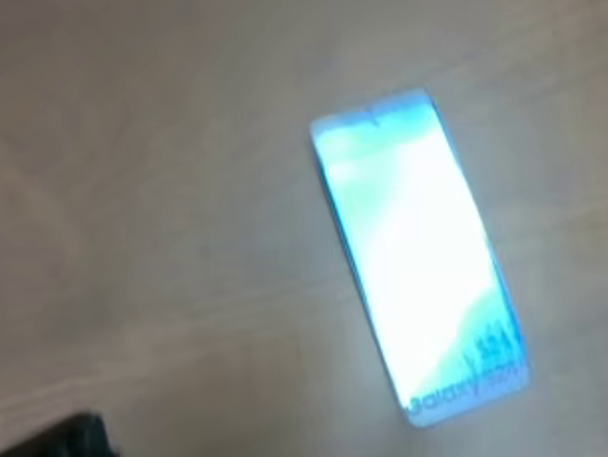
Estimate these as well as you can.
Operator: Camera-to-surface at column 493, row 124 range? A rough figure will do. Say it as you would aloud.
Robot: thirty-eight centimetres
Operator: Give me the range from the camera to the surface at column 148, row 228. A rough figure will do. Say it as you would aloud.
Robot: thirty-eight centimetres
Operator: How far from the camera would you say the surface at column 505, row 160 is? A rough figure will do. Say it as you would aloud.
Robot: thirty-seven centimetres
Operator: Can you measure the surface at column 493, row 124 to the surface at column 148, row 228? A rough figure will do. Say it as you would aloud.
Robot: twenty-one centimetres
Operator: what is distance of the surface at column 341, row 142 to the camera
A rough figure will do. Say it as you would aloud.
Robot: thirty-eight centimetres
